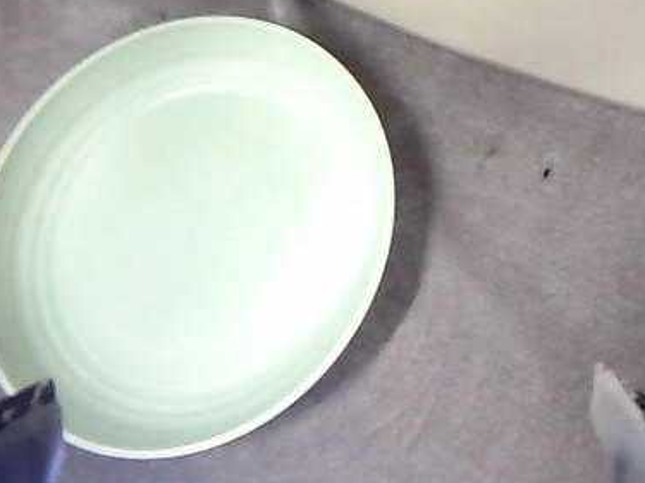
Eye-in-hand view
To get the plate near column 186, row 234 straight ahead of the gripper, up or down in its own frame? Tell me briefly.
The gripper should go down.

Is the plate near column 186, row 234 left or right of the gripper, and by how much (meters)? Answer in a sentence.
The left-right offset of the plate near column 186, row 234 with respect to the end effector is 0.067 meters to the left.

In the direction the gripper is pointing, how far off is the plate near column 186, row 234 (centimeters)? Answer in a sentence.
Measured along the approach axis, the fingertips are short of the plate near column 186, row 234 by 21.5 centimeters.

